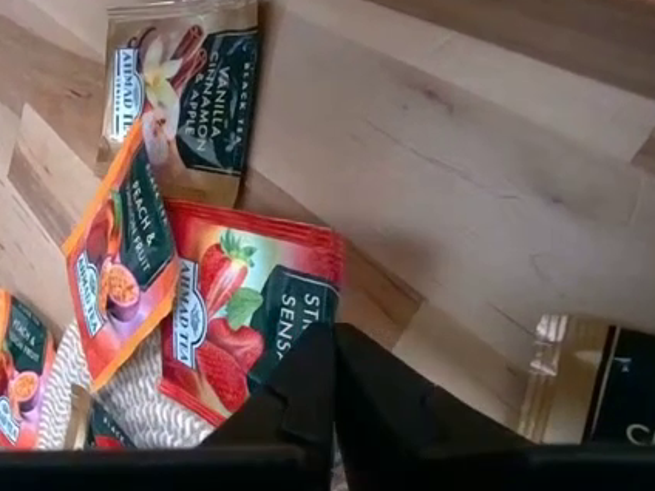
What is the direct line distance between point (x=536, y=380) and the red strawberry sachet seen at (x=235, y=311)? Report lengths in inches. A rough figure will do.
3 inches
How far away from the viewer does point (x=113, y=122) sit? Report lengths in inches. A rough figure will do.
7 inches
Say the depth of the red strawberry sachet seen at (x=235, y=311). Report lengths in inches. A rough figure will do.
5 inches
What is the distance between the camera and point (x=54, y=385)? Report lengths in inches. A rough figure will do.
8 inches
How far is point (x=113, y=122) to point (x=54, y=385)? Report lengths in inches. A rough figure will do.
5 inches
Please tell me the depth of point (x=0, y=25) as seen from the camera. Report lengths in inches. A rough figure will do.
10 inches
